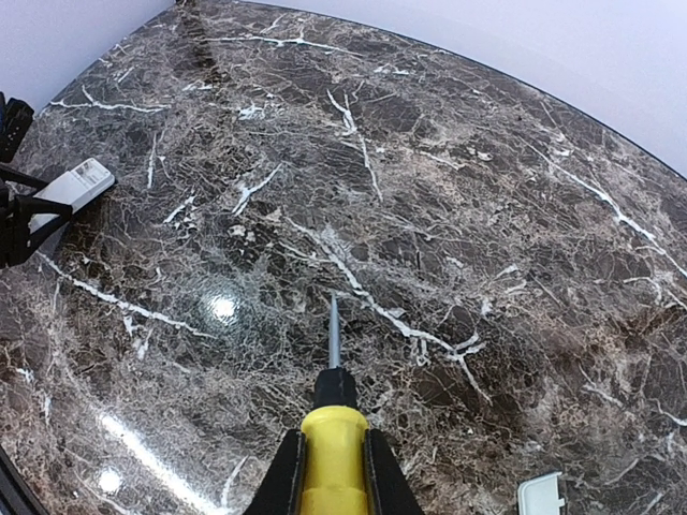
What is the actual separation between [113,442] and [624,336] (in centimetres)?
45.6

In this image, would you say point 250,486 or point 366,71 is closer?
point 250,486

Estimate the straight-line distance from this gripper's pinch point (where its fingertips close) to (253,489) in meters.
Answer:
0.186

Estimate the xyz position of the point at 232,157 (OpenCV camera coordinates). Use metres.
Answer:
(-0.105, -0.105, 0.363)

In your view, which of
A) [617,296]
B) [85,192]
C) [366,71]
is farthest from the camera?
[366,71]

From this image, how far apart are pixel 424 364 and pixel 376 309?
0.057 metres

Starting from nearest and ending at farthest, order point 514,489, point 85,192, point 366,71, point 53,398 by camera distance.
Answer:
1. point 514,489
2. point 53,398
3. point 85,192
4. point 366,71

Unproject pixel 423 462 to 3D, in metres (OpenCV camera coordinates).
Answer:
(0.065, 0.147, 0.232)

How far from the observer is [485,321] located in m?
0.276

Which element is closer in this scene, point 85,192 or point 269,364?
point 269,364

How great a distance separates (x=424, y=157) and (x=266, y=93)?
0.203 m

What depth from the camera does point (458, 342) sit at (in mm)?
270

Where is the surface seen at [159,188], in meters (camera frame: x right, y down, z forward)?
(-0.182, -0.073, 0.351)

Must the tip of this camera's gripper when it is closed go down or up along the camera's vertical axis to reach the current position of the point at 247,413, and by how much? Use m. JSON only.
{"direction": "down", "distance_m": 0.064}

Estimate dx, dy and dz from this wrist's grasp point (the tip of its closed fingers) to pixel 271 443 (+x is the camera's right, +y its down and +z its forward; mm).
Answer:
(-46, 83, 149)

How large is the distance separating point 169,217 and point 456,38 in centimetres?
44.6

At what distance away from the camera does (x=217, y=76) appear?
0.431 metres

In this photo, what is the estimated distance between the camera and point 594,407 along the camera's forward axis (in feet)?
0.774

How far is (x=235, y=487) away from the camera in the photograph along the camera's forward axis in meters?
0.228

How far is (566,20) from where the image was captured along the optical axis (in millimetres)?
326

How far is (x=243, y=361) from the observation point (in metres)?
0.271

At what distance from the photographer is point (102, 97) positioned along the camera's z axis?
44.2cm

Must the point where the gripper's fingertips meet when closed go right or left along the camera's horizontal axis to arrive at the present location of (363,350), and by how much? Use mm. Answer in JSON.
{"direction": "right", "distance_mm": 22}

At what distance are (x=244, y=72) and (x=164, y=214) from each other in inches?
8.89

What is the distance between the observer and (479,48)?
43.2 cm

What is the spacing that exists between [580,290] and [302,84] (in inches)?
14.85

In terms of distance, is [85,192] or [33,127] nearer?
[85,192]
